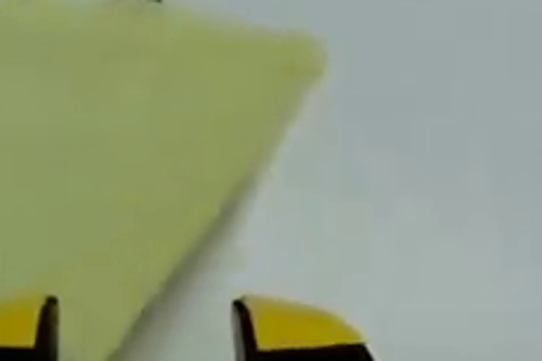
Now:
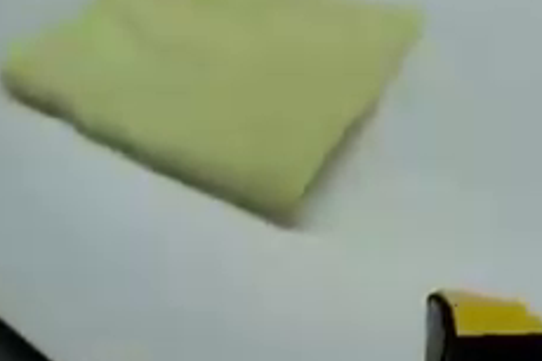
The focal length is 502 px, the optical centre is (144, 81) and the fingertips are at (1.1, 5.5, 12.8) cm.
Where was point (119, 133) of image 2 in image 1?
out of view
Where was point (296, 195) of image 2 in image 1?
[108, 359]
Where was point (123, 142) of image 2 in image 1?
out of view
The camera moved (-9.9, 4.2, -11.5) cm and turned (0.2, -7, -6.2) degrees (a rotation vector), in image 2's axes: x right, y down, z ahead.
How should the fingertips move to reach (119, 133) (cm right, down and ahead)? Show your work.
Match in image 1: out of view, so can't triangulate
Depth by eye ~ 37.7 cm
Right of the camera = (x - centre x) * depth / focal length = (119 - 144) * 37.7 / 502 = -1.9 cm
Down from the camera = (y - centre y) * depth / focal length = (133 - 81) * 37.7 / 502 = 3.9 cm
From the fingertips = (right, down, depth) - fingertips = (-1.9, 3.9, 37.7) - (1.1, 5.5, 12.8) = (-3.0, -1.6, 24.9) cm
Between the fingers? no
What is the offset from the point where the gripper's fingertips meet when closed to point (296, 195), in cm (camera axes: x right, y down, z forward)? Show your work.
Match in image 1: (108, 359)
Lens distortion: too large to triangulate
Depth by eye ~ 27.6 cm
Right of the camera ~ 8.8 cm
Down from the camera ~ 6.6 cm
From the fingertips = (right, down, depth) - fingertips = (8.8, 6.6, 27.6) - (1.1, 5.5, 12.8) = (7.7, 1.1, 14.8) cm
Between the fingers? no
